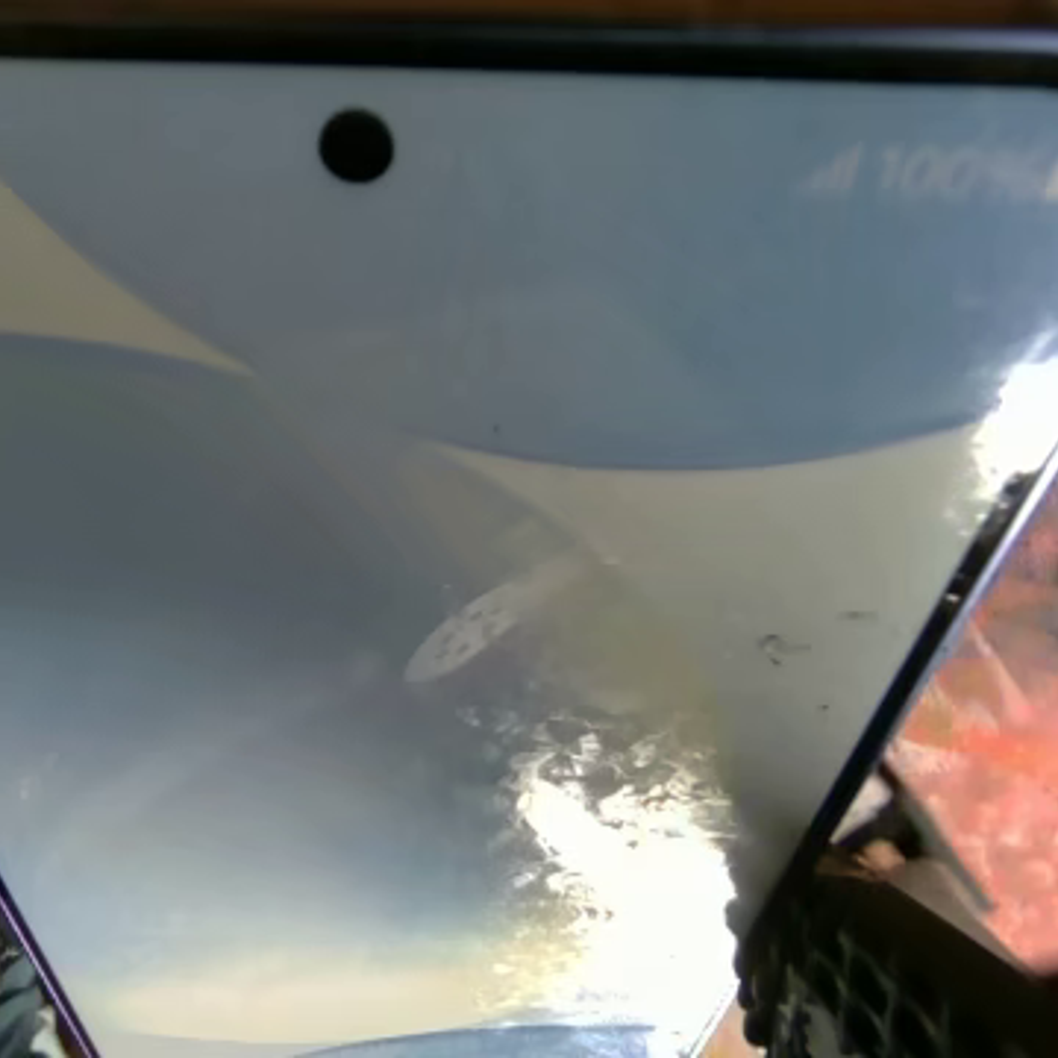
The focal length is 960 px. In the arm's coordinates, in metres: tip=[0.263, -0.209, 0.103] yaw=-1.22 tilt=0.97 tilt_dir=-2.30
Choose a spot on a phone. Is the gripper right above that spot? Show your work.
Phone: pixel (404, 409)
Where the gripper would land: (380, 868)
Error right in the image ≈ 0.017 m
Error up in the image ≈ 0.045 m
Image right, in the arm's axes = (cos(yaw), sin(yaw)) = (cos(-1.22), sin(-1.22)) = (0.344, -0.939)
Image up, in the arm's axes = (-sin(yaw), cos(yaw)) = (0.939, 0.344)
Move = error right × image right + error up × image up = 0.017 × (0.344, -0.939) + 0.045 × (0.939, 0.344) = (0.048, 0.000) m
Goal = tip + move = (0.263, -0.209) + (0.048, 0.000) = (0.311, -0.209) m
Distance to move = √(0.048² + 0.000²) = 0.048 m
Lined up (within 0.02 m)? 0.048 ≥ 0.02, so no
